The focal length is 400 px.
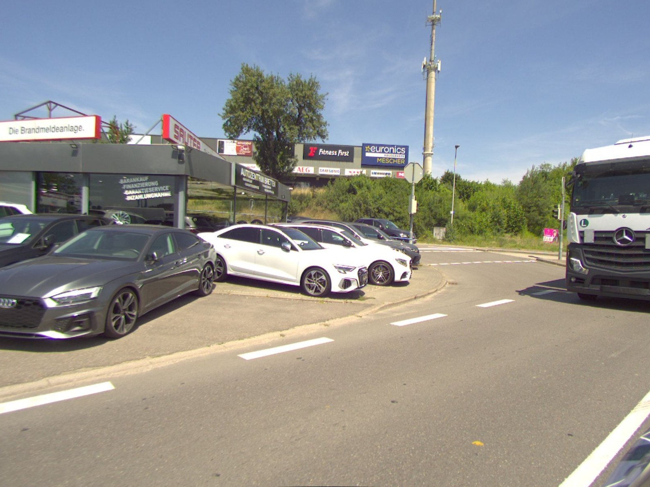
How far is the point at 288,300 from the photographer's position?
8.56 metres

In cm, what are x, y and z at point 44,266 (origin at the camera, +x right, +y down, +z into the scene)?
(-373, 30, 540)

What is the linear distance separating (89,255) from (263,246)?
353 cm

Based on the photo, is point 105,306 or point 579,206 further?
point 579,206

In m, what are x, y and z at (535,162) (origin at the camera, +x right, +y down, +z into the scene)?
(25.93, -9.56, 49.25)

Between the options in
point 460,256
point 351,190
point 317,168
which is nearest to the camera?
point 460,256

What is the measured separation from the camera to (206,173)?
38.8 feet

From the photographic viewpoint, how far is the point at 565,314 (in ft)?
26.5

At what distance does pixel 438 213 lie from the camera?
38.4 m

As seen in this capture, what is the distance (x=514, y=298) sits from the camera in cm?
997

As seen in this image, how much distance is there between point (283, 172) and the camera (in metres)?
41.4

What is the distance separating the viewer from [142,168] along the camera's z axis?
10.7 m

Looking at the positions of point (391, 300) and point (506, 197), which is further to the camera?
point (506, 197)

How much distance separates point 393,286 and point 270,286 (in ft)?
11.5

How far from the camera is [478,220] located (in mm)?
39405

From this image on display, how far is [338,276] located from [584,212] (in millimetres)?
5945

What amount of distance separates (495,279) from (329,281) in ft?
27.6

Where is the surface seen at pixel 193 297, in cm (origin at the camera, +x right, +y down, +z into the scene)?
(-263, 105, 814)

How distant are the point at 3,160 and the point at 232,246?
7499 mm

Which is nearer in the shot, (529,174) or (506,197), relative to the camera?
(506,197)

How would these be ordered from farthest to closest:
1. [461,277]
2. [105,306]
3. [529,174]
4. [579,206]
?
[529,174], [461,277], [579,206], [105,306]

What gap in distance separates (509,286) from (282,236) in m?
7.62

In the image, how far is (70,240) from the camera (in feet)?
21.4
